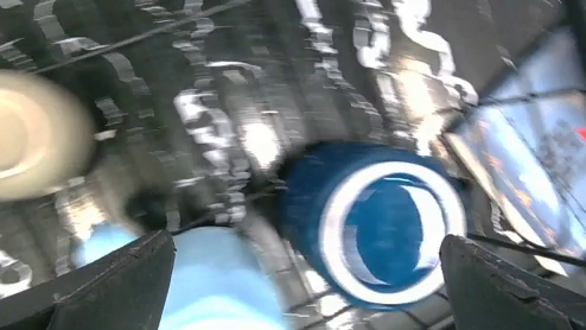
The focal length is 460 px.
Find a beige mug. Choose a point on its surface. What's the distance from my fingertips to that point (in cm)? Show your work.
Where the fingertips would meet: at (308, 243), depth ≈ 14.9 cm
Beige mug: at (5, 137), depth ≈ 20.8 cm
Ahead = object depth - fingertip depth = 20.8 - 14.9 = 5.9 cm
Right of the fingertips ≈ -13.9 cm
Down from the fingertips ≈ -4.0 cm
Straight-line distance = sqrt(ahead^2 + right^2 + down^2) = sqrt(5.9^2 + (-13.9)^2 + (-4.0)^2) = 15.6 cm
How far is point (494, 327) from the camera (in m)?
0.109
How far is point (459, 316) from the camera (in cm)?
13.3
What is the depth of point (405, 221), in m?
0.230
